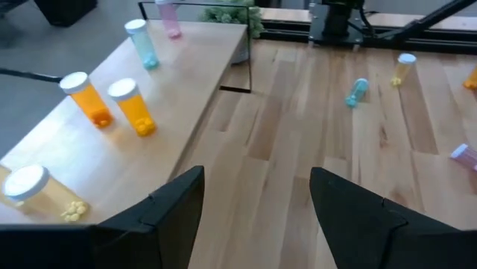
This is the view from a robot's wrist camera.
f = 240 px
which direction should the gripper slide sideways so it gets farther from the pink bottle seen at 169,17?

Right.

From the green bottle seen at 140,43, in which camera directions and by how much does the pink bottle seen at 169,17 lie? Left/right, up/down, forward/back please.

0.8 inches to the right, then 2.5 inches up, then 2.3 inches forward.

